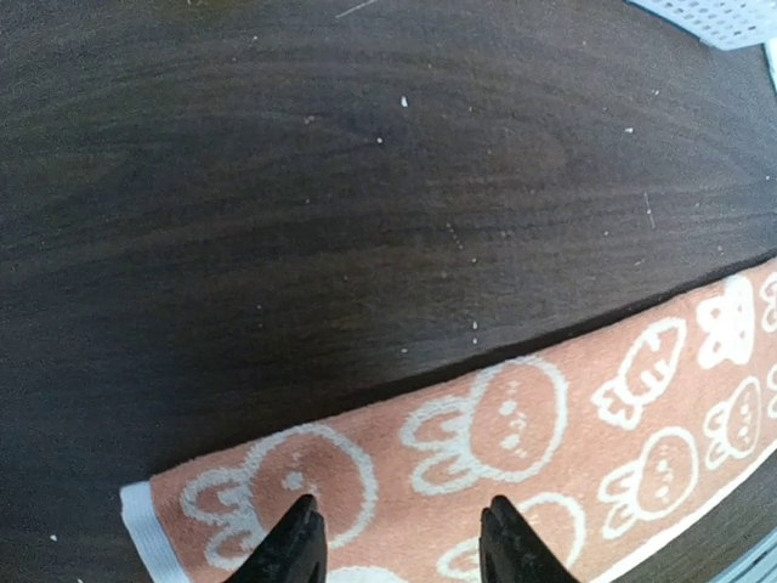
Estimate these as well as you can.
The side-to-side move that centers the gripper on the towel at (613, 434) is 0.092 m to the right.
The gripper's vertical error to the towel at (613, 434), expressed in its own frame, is 0.029 m down.
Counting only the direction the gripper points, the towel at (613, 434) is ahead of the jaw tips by 0.056 m.
